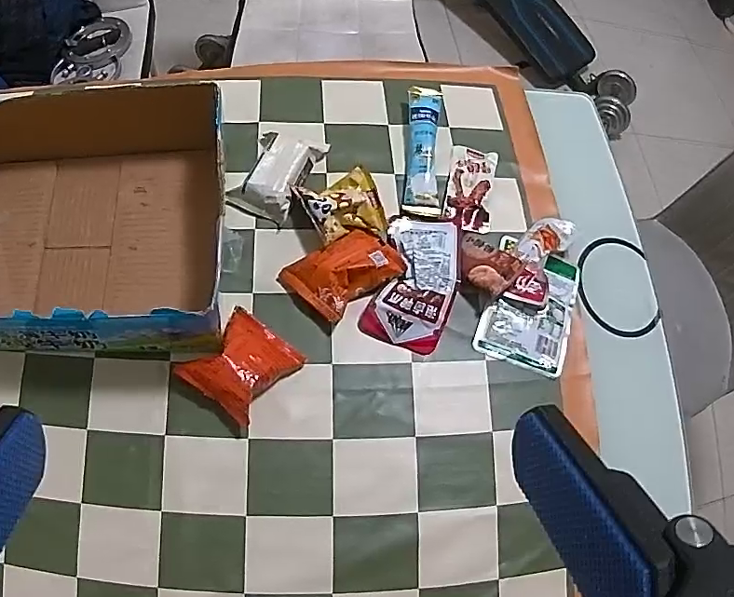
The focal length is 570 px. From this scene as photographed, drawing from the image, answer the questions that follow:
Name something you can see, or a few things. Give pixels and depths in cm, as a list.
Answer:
- empty cardboard box (77, 216): 54.9 cm
- green-and-cream checkered mat (273, 486): 48.6 cm
- white packet (278, 174): 57.7 cm
- red pouch (408, 309): 54.3 cm
- orange bag (240, 365): 48.8 cm
- blue stick pack (424, 146): 62.5 cm

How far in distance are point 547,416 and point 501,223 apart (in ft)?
1.743

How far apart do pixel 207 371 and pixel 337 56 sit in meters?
0.812

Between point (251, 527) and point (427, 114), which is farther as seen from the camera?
point (427, 114)

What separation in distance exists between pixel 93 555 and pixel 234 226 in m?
0.358

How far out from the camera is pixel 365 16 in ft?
3.718

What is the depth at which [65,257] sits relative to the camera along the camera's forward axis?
53.0 centimetres

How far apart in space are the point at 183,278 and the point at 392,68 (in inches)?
15.09

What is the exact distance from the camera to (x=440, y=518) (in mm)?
494

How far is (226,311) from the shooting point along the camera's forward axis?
0.542m

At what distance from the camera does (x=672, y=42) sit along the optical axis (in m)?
1.948

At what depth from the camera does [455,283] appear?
0.554m

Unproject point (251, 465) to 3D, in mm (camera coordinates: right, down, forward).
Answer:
(-99, 151, 490)

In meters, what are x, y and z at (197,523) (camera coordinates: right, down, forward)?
(-0.142, 0.203, 0.462)

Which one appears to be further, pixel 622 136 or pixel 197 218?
pixel 622 136

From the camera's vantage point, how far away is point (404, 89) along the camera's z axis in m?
0.680

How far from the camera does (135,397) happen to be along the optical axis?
496 millimetres

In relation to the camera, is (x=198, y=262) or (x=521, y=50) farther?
(x=521, y=50)
